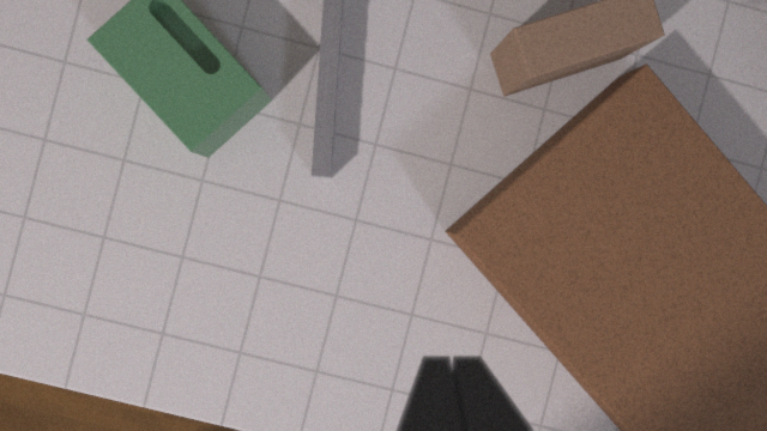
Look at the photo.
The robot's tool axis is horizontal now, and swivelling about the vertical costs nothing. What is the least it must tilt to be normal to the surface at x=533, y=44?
90°

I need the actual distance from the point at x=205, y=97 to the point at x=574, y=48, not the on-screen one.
159 mm

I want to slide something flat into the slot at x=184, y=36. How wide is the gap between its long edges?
8 mm

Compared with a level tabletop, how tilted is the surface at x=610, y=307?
0°

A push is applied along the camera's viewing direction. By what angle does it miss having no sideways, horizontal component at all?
3°

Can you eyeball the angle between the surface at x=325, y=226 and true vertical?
90°

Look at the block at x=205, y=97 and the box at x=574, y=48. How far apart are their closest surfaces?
110 mm

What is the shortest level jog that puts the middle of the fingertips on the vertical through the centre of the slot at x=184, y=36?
142 mm

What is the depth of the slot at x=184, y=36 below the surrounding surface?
9 mm

